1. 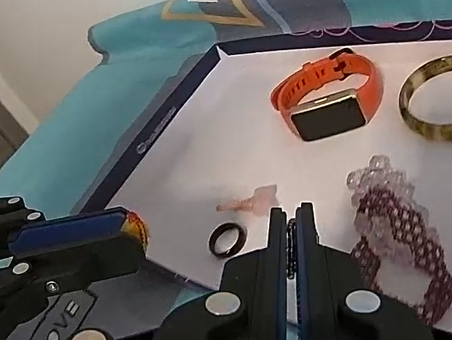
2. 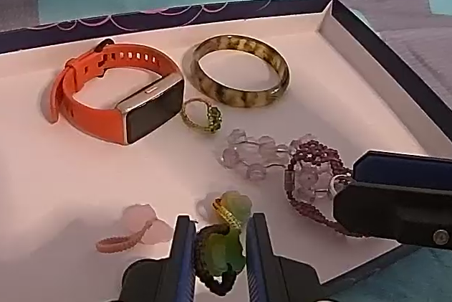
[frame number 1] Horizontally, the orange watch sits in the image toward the right.
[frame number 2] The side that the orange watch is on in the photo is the left.
